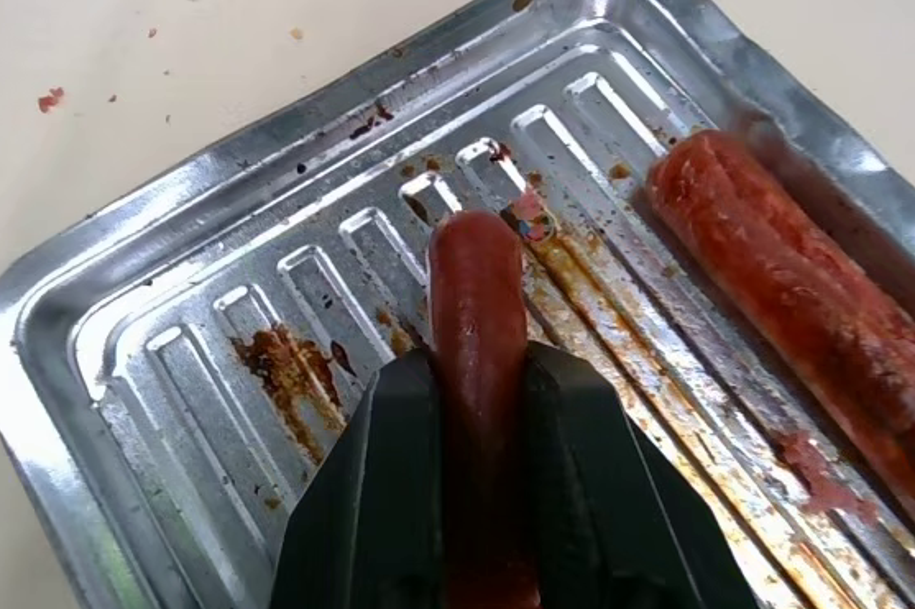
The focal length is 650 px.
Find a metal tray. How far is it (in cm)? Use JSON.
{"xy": [165, 468], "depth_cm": 10.6}
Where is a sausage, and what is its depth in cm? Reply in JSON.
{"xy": [891, 386], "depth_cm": 9.6}
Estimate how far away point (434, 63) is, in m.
0.125
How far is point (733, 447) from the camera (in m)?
0.109
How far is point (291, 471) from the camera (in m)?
0.108
